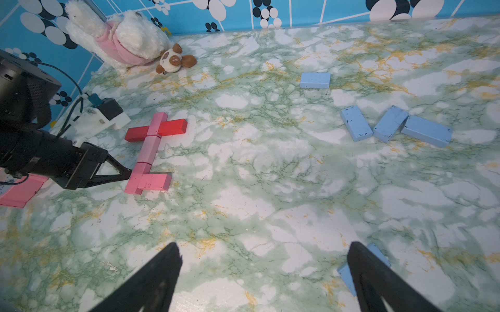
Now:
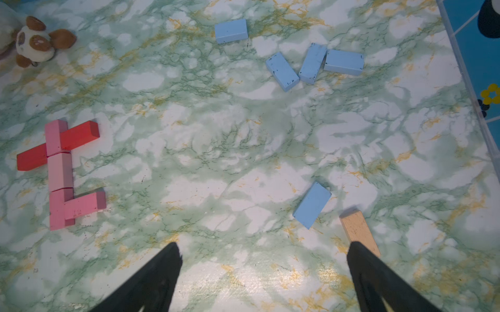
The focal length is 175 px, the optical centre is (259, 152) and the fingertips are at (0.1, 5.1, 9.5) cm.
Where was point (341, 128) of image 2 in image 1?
[413, 196]
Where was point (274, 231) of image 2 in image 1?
[311, 281]
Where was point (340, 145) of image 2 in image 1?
[409, 213]
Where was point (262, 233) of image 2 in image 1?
[297, 276]
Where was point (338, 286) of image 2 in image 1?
out of view
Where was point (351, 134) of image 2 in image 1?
[425, 206]
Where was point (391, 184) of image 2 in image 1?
[476, 287]
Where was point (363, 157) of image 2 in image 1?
[438, 238]
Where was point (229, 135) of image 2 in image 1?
[289, 164]
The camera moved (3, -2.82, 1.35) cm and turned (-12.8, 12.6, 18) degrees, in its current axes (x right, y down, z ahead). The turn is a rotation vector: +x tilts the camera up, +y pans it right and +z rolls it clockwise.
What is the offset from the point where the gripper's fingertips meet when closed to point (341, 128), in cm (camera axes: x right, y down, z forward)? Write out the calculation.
Match in image 1: (413, 196)
Lens distortion: small
With the camera's turn undone = (413, 196) rotated by (12.8, -12.6, -18) degrees = (355, 116)
Disparity in x = 355 - 341 = 14 px
Pixels from centre = 355 - 259 = 96 px
Depth = (focal length * move right - pixels from centre * move ahead) / disparity = (175 * 3 - 96 * 1.35) / 14 = (525 - 129.6) / 14 = 395.4 / 14 = 28.2 cm
Right of the camera ~ 13.2 cm
Down from the camera ~ -3.6 cm
Offset = (right, down, depth) - fingertips = (13.2, -3.6, 28.2) - (0.1, 5.1, 9.5) = (13.1, -8.7, 18.7) cm
If I closed now, would that point be between the fingertips? no
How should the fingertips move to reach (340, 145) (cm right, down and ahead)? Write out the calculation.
Match in image 1: (409, 213)
Lens distortion: small
With the camera's turn undone = (409, 213) rotated by (12.8, -12.6, -18) degrees = (354, 131)
Disparity in x = 354 - 340 = 14 px
Pixels from centre = 354 - 259 = 95 px
Depth = (focal length * move right - pixels from centre * move ahead) / disparity = (175 * 3 - 95 * 1.35) / 14 = (525 - 128.25) / 14 = 396.75 / 14 = 28.3 cm
Right of the camera = (x - centre x) * depth / focal length = (340 - 259) * 28.3 / 175 = 13.1 cm
Down from the camera = (y - centre y) * depth / focal length = (145 - 152) * 28.3 / 175 = -1.1 cm
Offset = (right, down, depth) - fingertips = (13.1, -1.1, 28.3) - (0.1, 5.1, 9.5) = (13.0, -6.2, 18.8) cm
If I closed now, would that point be between the fingertips? no
